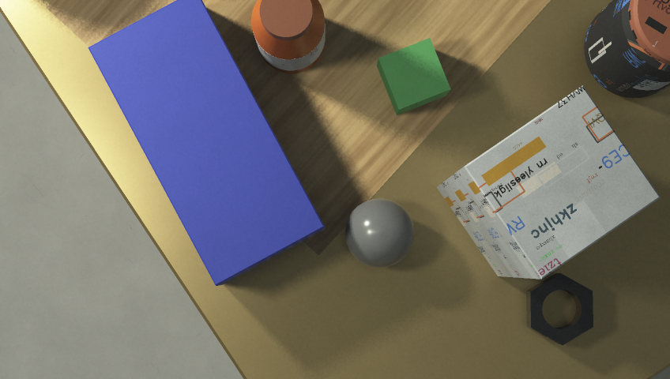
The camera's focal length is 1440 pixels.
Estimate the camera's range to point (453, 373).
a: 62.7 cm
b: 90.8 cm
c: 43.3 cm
b

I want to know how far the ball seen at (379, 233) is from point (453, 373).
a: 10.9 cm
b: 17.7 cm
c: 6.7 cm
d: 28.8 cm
a

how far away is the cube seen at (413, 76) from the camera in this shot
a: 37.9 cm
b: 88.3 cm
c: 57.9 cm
b

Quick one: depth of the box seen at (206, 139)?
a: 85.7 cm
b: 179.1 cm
a

